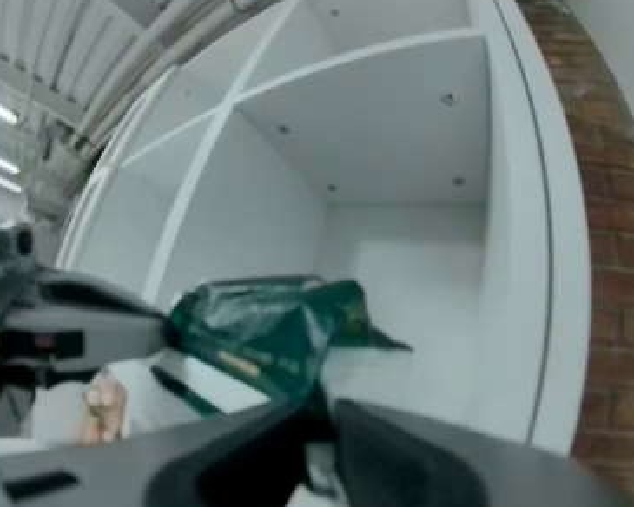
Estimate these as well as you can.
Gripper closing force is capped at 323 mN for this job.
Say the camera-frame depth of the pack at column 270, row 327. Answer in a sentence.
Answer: Relative to the camera, the pack at column 270, row 327 sits at a depth of 13.0 cm.
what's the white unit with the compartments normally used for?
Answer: It's normally used for storing or displaying things.
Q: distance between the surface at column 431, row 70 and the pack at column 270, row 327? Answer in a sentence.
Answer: Measured point to point, the surface at column 431, row 70 and the pack at column 270, row 327 are 22.8 cm apart.
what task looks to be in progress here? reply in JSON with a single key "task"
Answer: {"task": "handling a green bag at a white shelf"}
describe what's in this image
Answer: A wrist-type camera view shows gripper parts and a shiny dark green bag in front of an empty-looking white cubby shelf, with a brick wall on the right and exposed pipes overhead.
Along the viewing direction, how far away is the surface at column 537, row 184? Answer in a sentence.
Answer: The z-distance from the camera to the surface at column 537, row 184 is 9.9 cm.
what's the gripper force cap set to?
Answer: 323 mN
